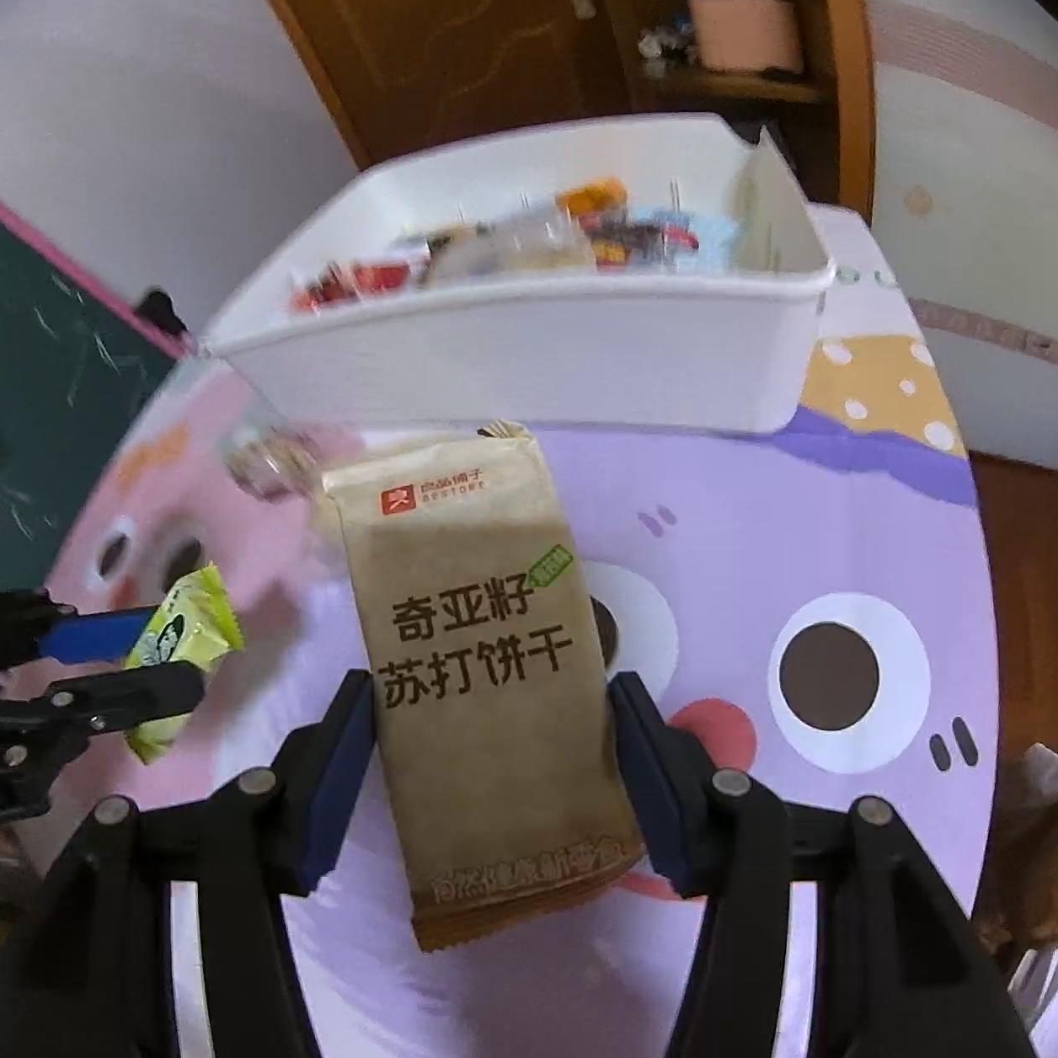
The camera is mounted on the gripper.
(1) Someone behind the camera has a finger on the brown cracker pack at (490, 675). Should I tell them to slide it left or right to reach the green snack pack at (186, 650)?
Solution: left
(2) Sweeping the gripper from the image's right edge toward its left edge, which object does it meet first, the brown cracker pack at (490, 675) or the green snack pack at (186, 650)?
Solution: the brown cracker pack
